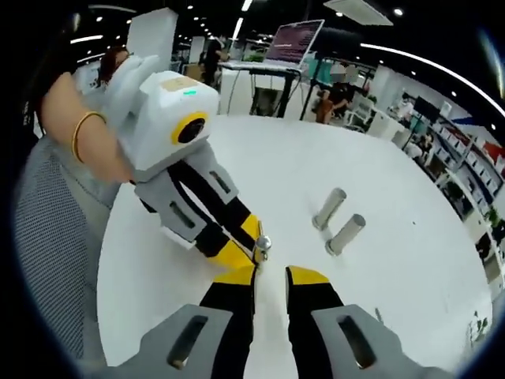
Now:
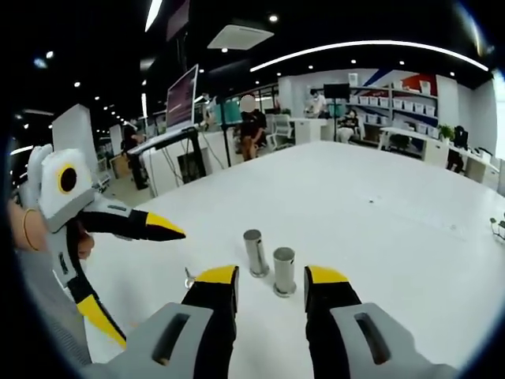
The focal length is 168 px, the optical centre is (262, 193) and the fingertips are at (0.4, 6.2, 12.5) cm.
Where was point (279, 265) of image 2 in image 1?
[348, 227]
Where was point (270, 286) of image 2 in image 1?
[323, 241]
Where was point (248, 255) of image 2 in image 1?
[324, 206]
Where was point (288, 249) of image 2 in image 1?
[362, 218]
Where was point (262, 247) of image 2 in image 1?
[338, 207]
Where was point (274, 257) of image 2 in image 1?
[352, 219]
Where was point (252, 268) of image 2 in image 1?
[317, 217]
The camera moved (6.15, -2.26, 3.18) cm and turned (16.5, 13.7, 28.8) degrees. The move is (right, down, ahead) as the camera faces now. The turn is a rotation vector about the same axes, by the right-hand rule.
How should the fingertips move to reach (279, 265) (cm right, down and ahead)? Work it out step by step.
In image 1: (348, 227)
Lens distortion: too large to triangulate
Estimated depth ≈ 14.3 cm
Right of the camera ≈ 1.5 cm
Down from the camera ≈ 6.6 cm
Offset = (right, down, depth) − fingertips = (1.5, 6.6, 14.3) − (0.4, 6.2, 12.5) = (1.1, 0.4, 1.8) cm
Would the fingertips close on that exact spot? no
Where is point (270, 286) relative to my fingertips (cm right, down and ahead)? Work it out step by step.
In image 1: (323, 241)
Lens distortion: too large to triangulate
Estimated depth ≈ 17.8 cm
Right of the camera ≈ 0.9 cm
Down from the camera ≈ 11.1 cm
Offset = (right, down, depth) − fingertips = (0.9, 11.1, 17.8) − (0.4, 6.2, 12.5) = (0.5, 4.9, 5.3) cm
Would the fingertips close on that exact spot? no
